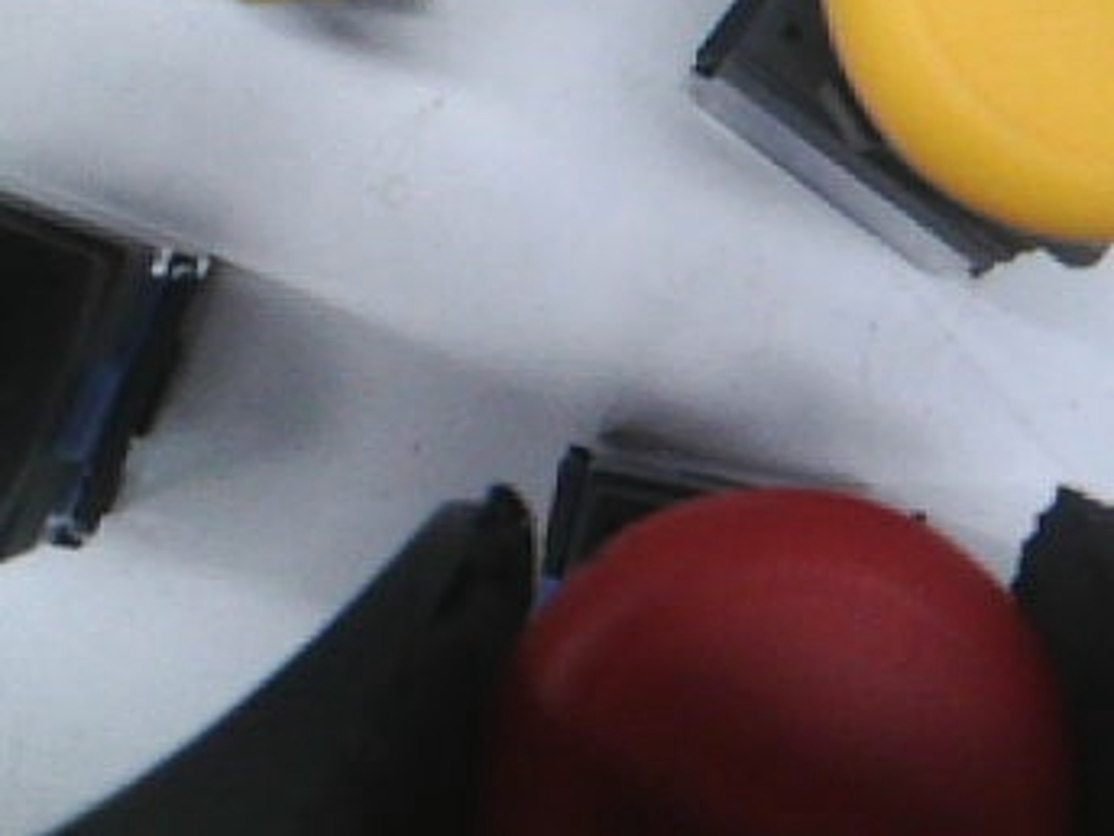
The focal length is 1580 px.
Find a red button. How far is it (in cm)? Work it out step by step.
Location: (782, 789)
Endpoints: (490, 793), (1067, 793)
Span in pixels = 1067 - 490 = 577 px
Actual span ≈ 3.7 cm
Distance from the camera = focal length × actual span / span in pixels = 1580 × 3.7 / 577 = 10.1 cm
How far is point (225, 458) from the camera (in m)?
0.167
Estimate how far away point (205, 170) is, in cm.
16.7
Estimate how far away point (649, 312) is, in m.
0.173
